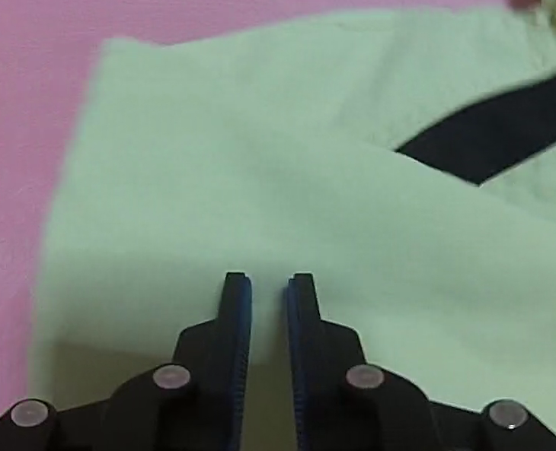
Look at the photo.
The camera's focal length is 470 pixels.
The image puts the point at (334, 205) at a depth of 5in.
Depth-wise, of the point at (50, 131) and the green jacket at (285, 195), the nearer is the green jacket at (285, 195).
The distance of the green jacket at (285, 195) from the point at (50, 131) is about 4in.
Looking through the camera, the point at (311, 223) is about 5in away.
